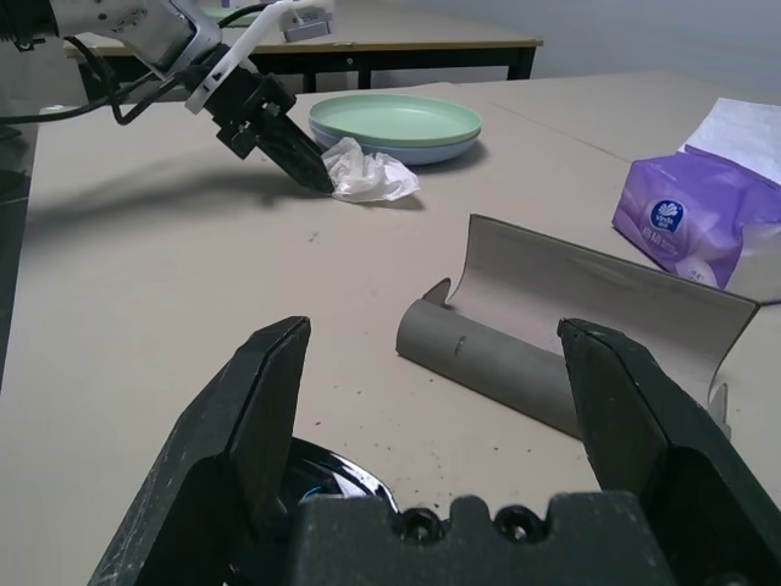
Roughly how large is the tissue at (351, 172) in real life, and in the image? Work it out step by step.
Physical size: about 7.8 cm
Opposite edges: (322, 158), (403, 197)
Size in the image = sqrt((403 - 322)^2 + (197 - 158)^2) = 90 px
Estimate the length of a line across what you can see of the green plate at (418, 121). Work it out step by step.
Physical size: about 18.6 cm
Opposite edges: (310, 116), (480, 125)
Size in the image = sqrt((480 - 310)^2 + (125 - 116)^2) = 170 px
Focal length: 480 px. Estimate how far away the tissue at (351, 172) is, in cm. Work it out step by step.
Distance from the camera = focal length * physical size / size in the image = 480 * 7.8 / 90 = 41.6 cm
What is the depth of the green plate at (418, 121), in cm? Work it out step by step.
Distance from the camera = focal length * physical size / size in the image = 480 * 18.6 / 170 = 52.5 cm
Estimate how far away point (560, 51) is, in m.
1.637
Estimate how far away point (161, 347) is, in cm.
24.3
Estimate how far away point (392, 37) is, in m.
1.230
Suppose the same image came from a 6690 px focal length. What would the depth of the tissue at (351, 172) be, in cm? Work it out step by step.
Distance from the camera = focal length * physical size / size in the image = 6690 * 7.8 / 90 = 579.8 cm
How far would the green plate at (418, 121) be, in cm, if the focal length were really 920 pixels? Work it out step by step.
Distance from the camera = focal length * physical size / size in the image = 920 * 18.6 / 170 = 100.7 cm
